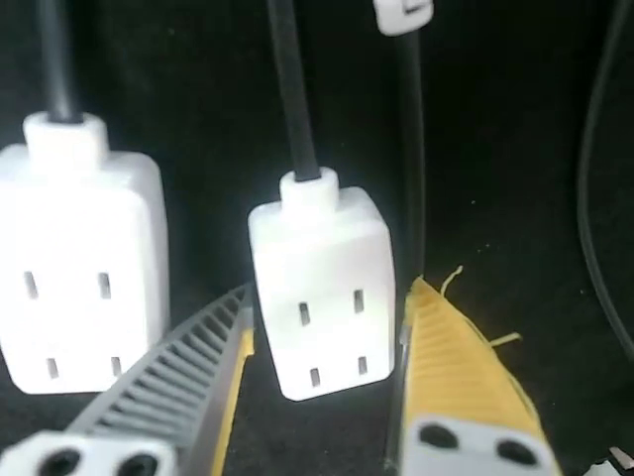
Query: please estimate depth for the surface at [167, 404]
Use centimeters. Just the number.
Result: 8.5
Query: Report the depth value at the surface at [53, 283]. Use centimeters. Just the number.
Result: 8.9
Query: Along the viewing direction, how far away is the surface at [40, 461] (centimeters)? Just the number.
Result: 6.8
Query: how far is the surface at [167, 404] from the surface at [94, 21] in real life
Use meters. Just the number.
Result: 0.071
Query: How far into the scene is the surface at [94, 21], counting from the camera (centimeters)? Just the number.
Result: 8.0
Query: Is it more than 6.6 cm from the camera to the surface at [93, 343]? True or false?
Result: true
